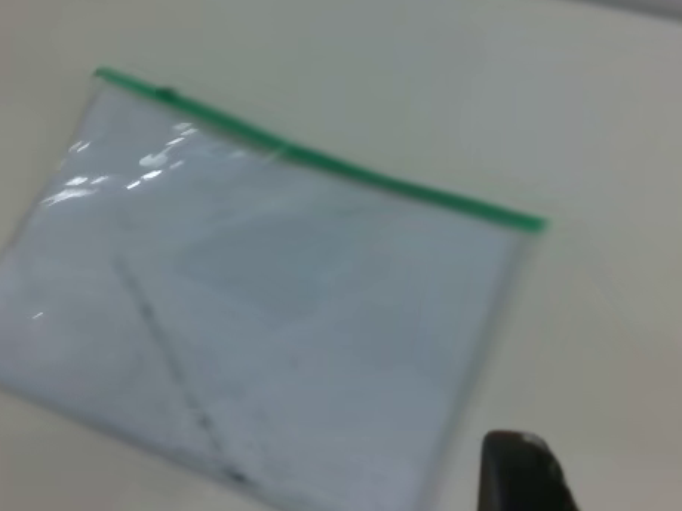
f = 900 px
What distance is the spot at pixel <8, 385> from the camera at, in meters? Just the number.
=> 0.530
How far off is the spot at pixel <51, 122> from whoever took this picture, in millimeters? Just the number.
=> 637
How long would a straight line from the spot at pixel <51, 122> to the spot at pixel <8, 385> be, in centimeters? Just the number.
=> 20.4
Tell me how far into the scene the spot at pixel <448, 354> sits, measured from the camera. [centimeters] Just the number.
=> 51.7
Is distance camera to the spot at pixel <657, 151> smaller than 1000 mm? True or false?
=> true
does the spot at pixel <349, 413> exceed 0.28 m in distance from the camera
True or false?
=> true
